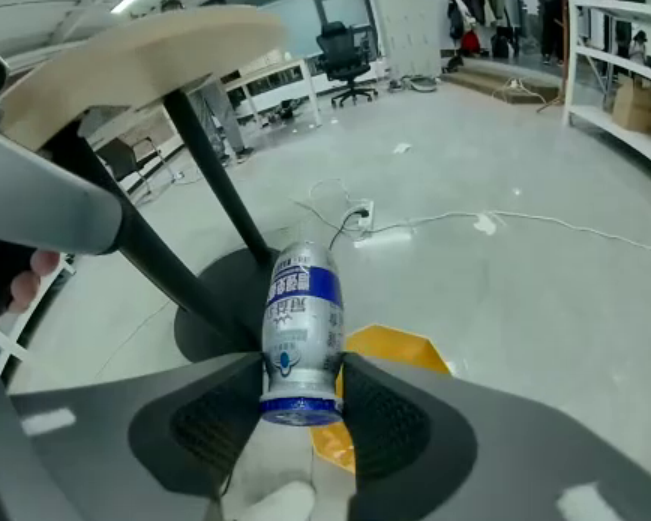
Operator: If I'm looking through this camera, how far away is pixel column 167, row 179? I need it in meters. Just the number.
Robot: 2.55
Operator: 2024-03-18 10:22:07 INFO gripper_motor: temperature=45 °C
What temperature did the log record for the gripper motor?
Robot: The log recorded a gripper motor temperature of 45 °C.
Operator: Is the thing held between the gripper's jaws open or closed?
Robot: It is closed, with its blue cap on.
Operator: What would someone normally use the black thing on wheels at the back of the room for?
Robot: It's an office chair, normally used for sitting at a desk.
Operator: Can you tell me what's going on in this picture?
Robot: A gripper is holding a silver and blue bottle beside a round wooden-topped table, in a room with a shiny pale floor, a white cable, shelves and an office chair.
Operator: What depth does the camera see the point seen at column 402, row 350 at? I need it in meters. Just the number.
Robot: 0.38
